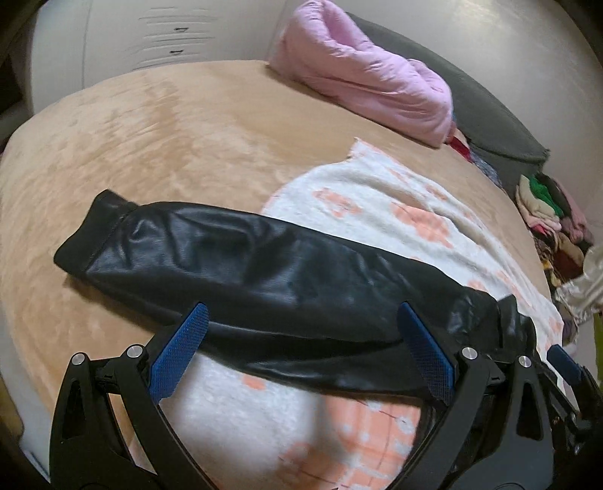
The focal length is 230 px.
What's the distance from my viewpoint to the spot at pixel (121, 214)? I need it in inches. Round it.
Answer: Roughly 6 in from the viewpoint.
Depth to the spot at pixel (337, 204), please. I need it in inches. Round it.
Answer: Approximately 13 in.
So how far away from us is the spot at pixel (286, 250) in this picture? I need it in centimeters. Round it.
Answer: Somewhere near 23 cm.
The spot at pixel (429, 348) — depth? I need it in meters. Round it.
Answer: Roughly 0.07 m from the viewpoint.
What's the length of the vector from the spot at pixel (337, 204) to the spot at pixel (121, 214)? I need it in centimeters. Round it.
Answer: roughly 27 cm
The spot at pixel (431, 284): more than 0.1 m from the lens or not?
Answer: yes
